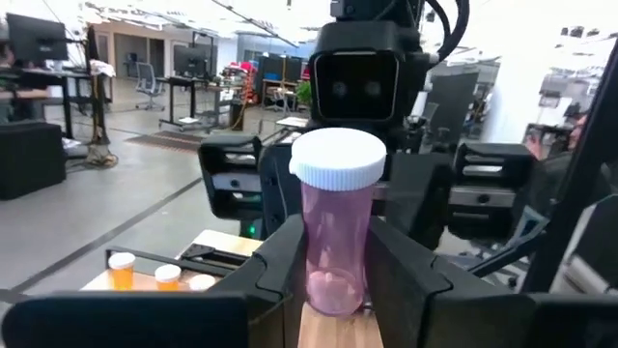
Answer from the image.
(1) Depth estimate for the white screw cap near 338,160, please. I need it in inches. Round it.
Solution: 3
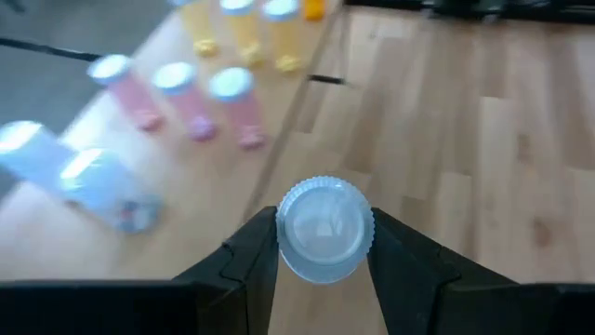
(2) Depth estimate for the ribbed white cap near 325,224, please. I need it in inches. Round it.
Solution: 4
